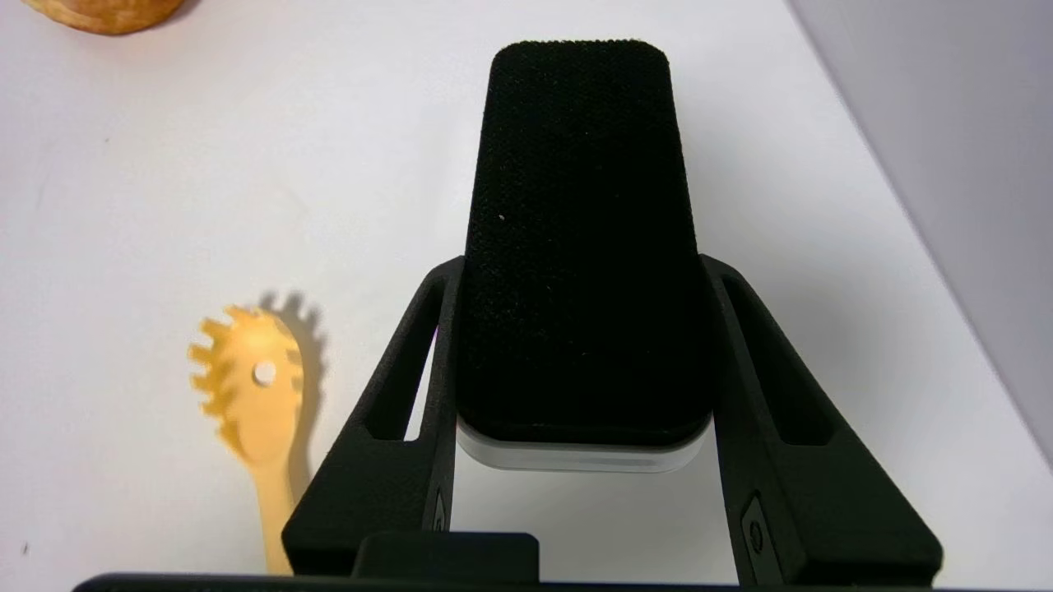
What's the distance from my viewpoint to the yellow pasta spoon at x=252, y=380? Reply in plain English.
The range from the camera to the yellow pasta spoon at x=252, y=380 is 20.1 cm.
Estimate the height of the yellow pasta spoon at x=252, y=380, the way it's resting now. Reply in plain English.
As it sits, the yellow pasta spoon at x=252, y=380 is 1.8 cm tall.
